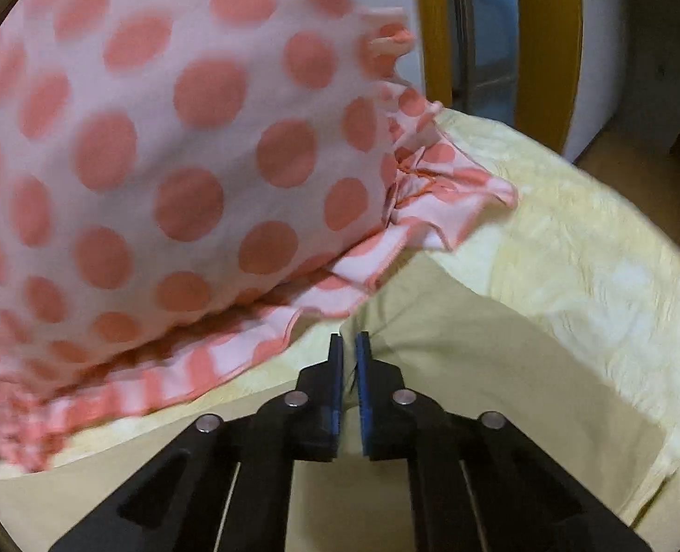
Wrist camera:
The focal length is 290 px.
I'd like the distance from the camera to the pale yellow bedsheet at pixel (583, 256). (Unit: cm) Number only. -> 11.9
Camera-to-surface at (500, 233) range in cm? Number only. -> 14.5
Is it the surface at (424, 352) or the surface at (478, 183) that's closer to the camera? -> surface at (424, 352)
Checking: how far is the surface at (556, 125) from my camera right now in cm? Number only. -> 80.4
